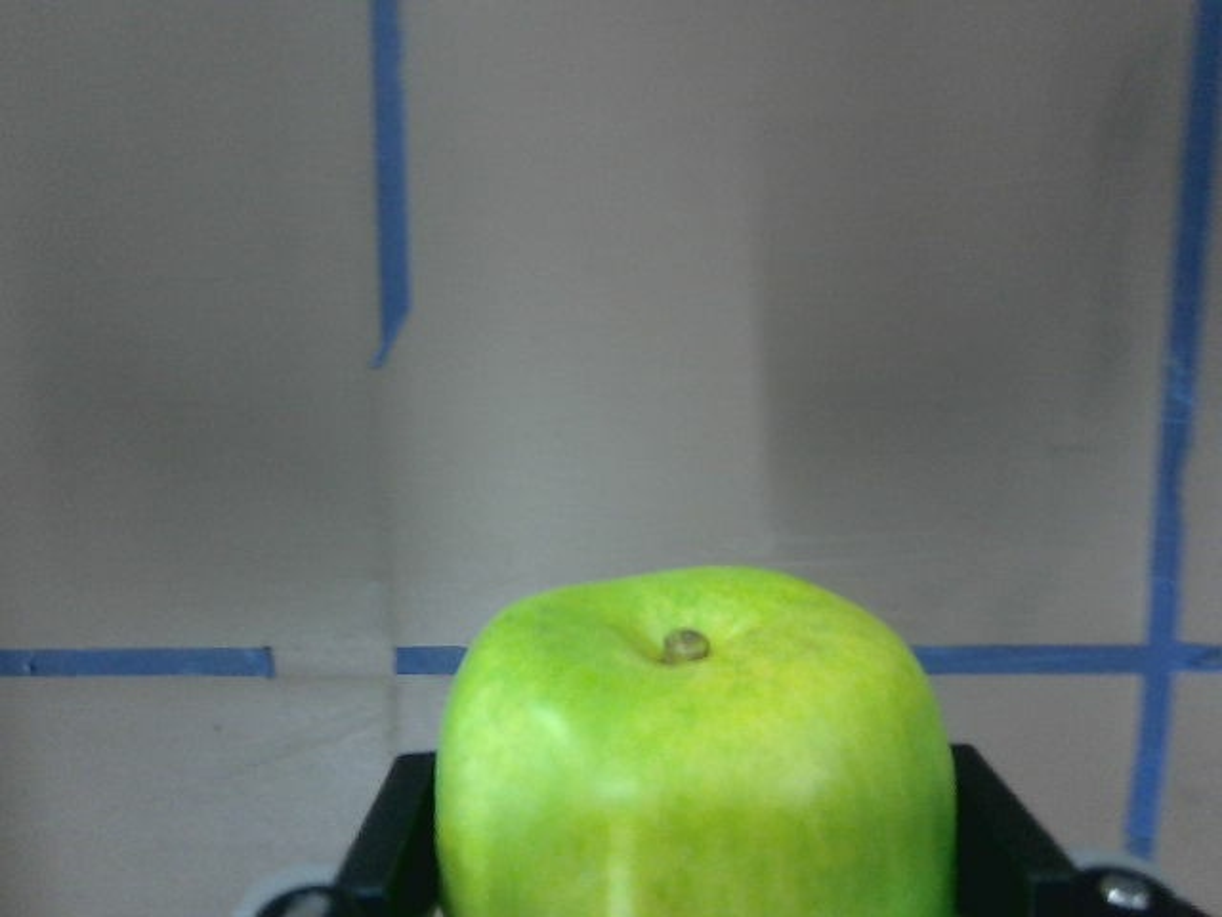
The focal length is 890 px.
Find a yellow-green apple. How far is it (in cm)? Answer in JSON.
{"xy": [697, 747], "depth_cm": 13.0}
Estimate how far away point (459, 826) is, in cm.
13.6
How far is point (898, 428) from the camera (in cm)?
27.8
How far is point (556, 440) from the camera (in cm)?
28.6
